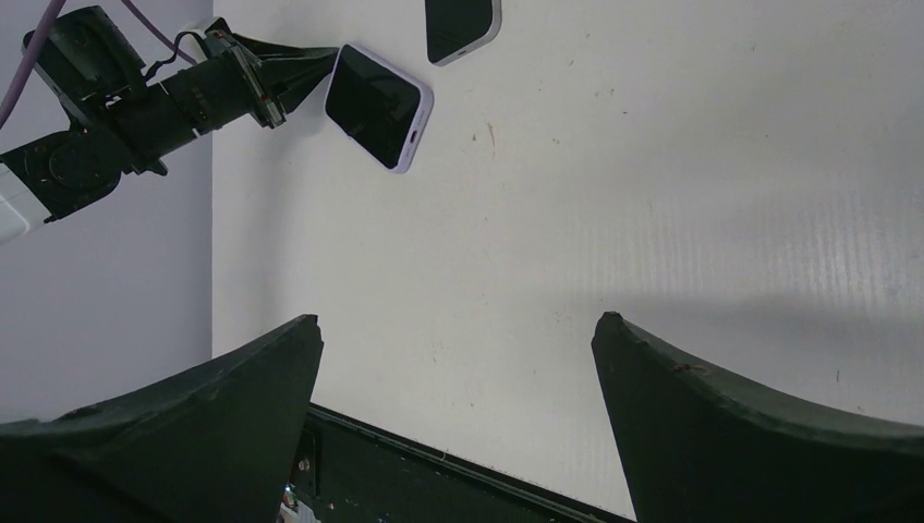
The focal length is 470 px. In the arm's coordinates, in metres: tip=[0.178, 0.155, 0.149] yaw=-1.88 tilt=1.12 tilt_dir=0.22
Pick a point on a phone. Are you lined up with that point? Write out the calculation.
Phone: at (379, 100)
Going straight down, the gripper lands at: (649, 302)
Offset right in the picture ≈ -0.232 m
Offset up in the picture ≈ 0.163 m
Picture right, in the arm's axes = (cos(yaw), sin(yaw)) = (cos(-1.88), sin(-1.88)) = (-0.304, -0.953)
Picture up, in the arm's axes = (-sin(yaw), cos(yaw)) = (0.953, -0.304)
Move = offset right × picture right + offset up × picture up = -0.232 × (-0.304, -0.953) + 0.163 × (0.953, -0.304) = (0.226, 0.172) m
New position = tip + move = (0.178, 0.155) + (0.226, 0.172) = (0.404, 0.327) m
Length of the move = √(0.226² + 0.172²) = 0.284 m
Lined up (within 0.02 m)? 0.284 ≥ 0.02, so no
